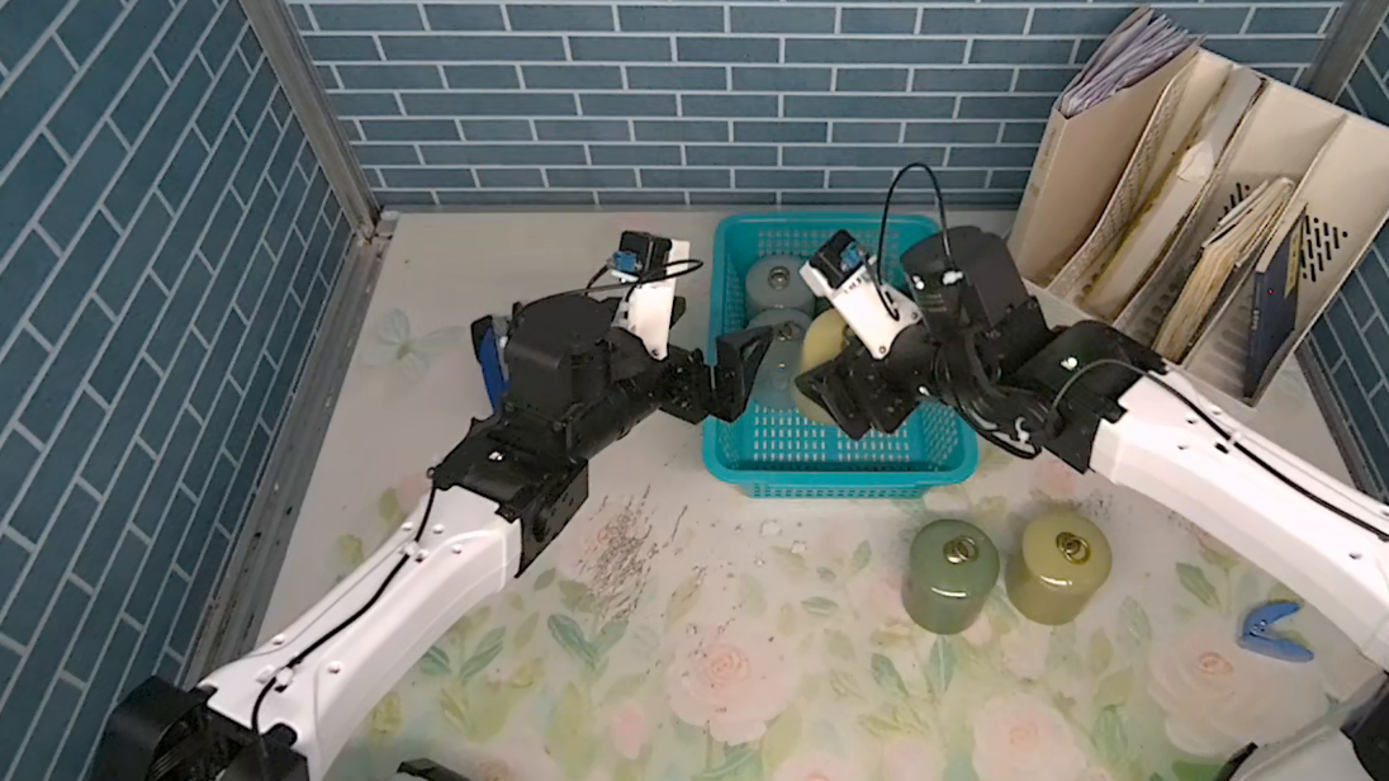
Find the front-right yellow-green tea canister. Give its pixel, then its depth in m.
(1057, 568), 0.839 m
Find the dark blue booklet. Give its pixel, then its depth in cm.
(1274, 318), 97.8 cm
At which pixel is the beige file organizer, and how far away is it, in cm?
(1213, 202), 109.7 cm
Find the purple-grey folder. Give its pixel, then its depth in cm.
(1148, 39), 99.1 cm
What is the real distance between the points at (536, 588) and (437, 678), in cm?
11.5
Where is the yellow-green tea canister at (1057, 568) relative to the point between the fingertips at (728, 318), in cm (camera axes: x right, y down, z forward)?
29.4, 22.6, 4.2
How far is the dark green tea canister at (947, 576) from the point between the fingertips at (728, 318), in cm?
30.7
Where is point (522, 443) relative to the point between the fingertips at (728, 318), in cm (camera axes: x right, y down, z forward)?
-13.1, 8.0, -16.4
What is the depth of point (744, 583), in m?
0.92
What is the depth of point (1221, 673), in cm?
85.2
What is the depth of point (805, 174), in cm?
123.4
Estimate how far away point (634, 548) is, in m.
0.94
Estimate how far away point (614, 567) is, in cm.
92.5
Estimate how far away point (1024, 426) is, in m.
0.56
